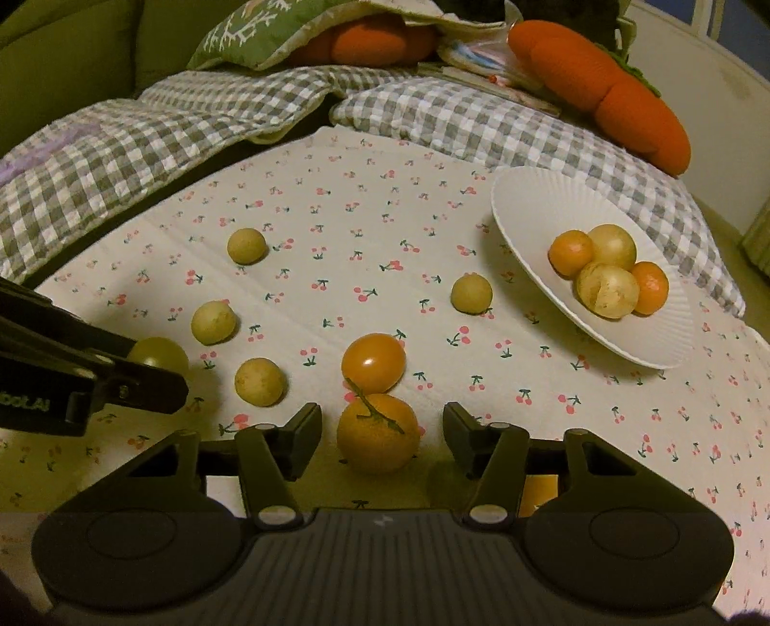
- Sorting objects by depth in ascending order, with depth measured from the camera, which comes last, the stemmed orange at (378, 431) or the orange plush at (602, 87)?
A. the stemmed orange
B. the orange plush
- B. the orange plush
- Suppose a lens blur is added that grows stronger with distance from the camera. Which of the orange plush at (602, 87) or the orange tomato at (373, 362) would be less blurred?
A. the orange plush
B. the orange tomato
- B. the orange tomato
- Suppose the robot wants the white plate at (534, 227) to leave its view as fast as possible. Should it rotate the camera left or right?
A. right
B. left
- B. left
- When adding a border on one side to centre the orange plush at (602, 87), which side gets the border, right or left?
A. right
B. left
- A. right
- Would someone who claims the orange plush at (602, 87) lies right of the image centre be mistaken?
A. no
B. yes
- A. no
